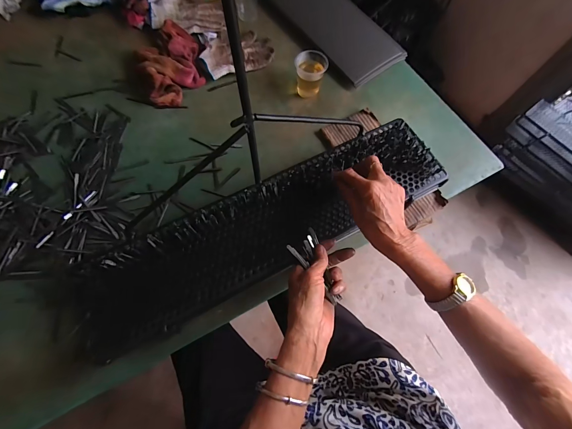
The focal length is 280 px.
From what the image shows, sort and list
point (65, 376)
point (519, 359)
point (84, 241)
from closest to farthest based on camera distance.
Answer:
point (519, 359), point (65, 376), point (84, 241)

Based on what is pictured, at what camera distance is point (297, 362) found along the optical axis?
11.69 inches

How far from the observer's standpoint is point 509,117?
4.160 feet

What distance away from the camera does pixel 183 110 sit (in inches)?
23.41

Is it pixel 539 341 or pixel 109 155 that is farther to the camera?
pixel 539 341

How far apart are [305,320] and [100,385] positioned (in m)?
0.342

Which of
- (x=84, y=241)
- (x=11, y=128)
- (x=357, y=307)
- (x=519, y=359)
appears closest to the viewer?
(x=519, y=359)

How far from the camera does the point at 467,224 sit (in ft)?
4.040

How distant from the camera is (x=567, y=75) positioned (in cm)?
102.2

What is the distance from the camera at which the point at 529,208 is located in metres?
1.225

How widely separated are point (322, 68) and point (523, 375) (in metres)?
0.586

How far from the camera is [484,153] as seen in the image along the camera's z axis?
588mm

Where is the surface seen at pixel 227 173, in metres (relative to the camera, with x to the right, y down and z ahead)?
(-0.114, -0.080, 0.544)

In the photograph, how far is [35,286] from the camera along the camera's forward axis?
0.448 m

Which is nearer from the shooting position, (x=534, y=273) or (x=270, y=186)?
(x=270, y=186)

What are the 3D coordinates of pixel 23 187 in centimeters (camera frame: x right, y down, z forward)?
(-47.0, -4.8, 49.7)

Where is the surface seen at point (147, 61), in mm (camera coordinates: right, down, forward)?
(-293, -324, 587)

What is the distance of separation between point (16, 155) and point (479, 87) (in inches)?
65.65

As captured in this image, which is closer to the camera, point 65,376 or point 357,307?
point 65,376

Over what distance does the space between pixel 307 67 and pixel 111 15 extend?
516mm

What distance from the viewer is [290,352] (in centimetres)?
30.0

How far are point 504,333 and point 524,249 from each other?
1153 mm

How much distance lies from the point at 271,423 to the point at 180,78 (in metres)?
0.640
